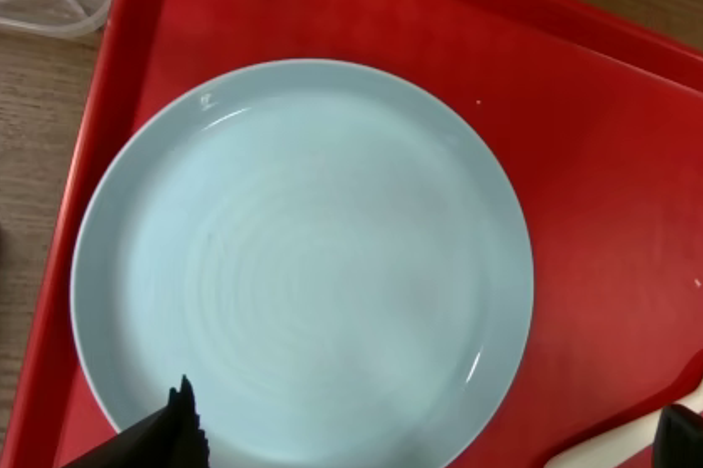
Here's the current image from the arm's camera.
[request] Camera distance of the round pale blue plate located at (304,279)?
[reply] roughly 23.7 cm
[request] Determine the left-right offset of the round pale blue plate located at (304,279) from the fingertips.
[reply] left: 5.4 cm
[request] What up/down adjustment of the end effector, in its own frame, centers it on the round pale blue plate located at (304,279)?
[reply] down: 4.7 cm
